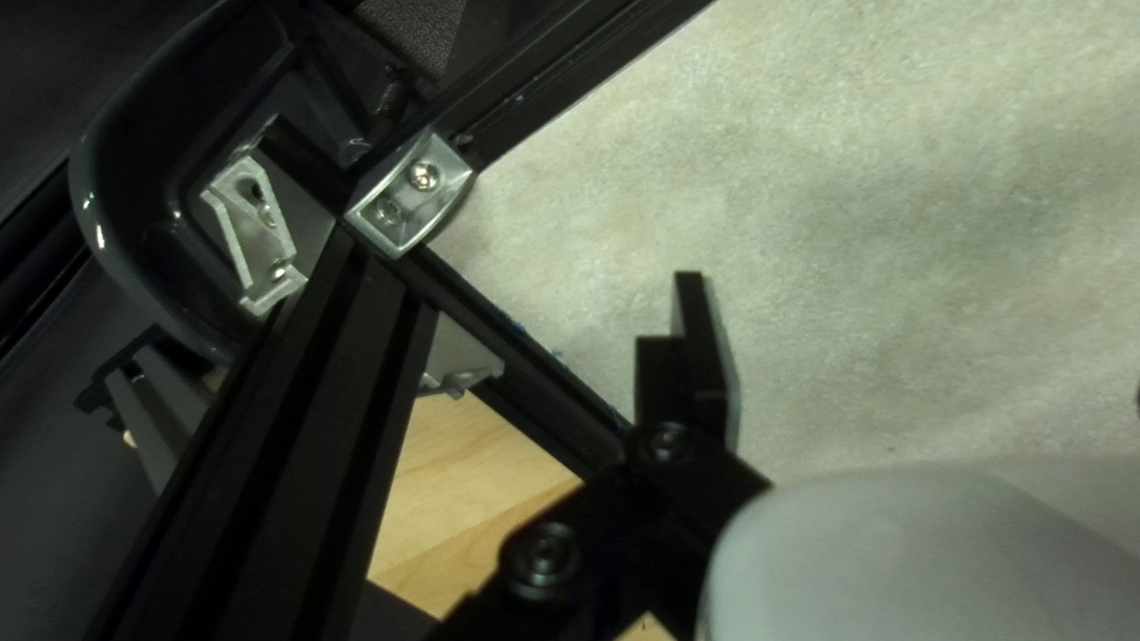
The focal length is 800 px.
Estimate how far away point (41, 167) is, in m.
0.592
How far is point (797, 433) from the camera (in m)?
0.302
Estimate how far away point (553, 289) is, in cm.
25.8
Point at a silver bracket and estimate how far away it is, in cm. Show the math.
Pixel: (411, 188)
Opposite edges: (364, 234), (454, 152)
Size in the image = sqrt((454 - 364)^2 + (234 - 152)^2) = 122 px
True size: about 3.4 cm
Distance from the camera = focal length * true size / size in the image = 800 * 3.4 / 122 = 22.3 cm
